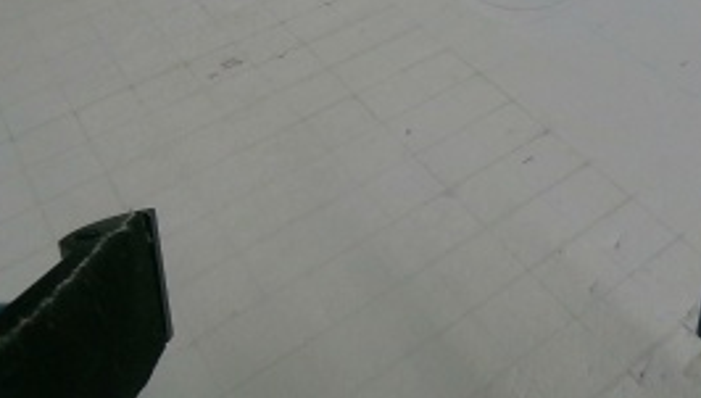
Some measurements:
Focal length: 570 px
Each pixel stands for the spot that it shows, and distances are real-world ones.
A straight line from the point at (264,338) to the point at (681,346) would be 11.9 cm long.
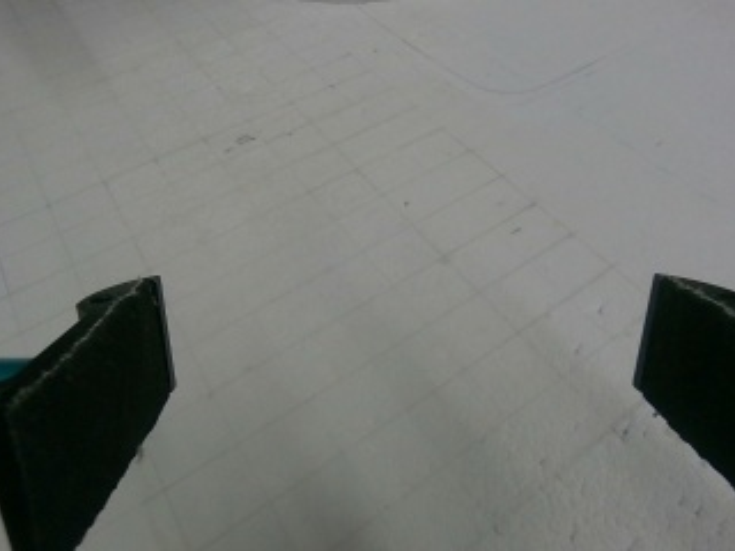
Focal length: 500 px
A straight line from the point at (697,63) to the point at (161,451) would be 30.4 cm long.
